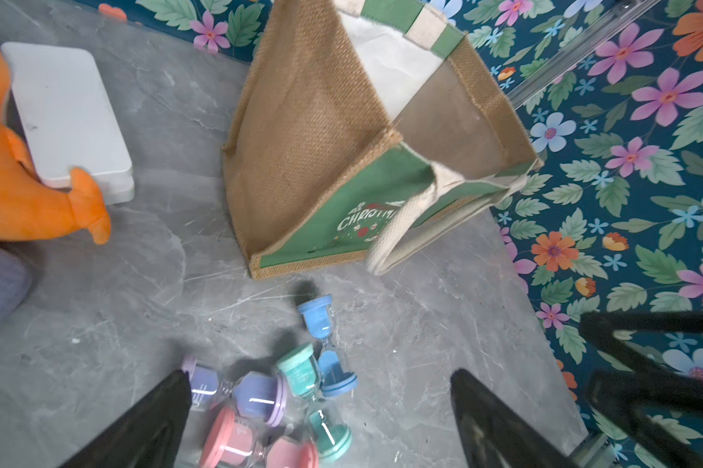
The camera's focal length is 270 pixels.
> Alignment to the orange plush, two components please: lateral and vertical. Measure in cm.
left by 22.7 / up by 0.2
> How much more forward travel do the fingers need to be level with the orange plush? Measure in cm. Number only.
13.1
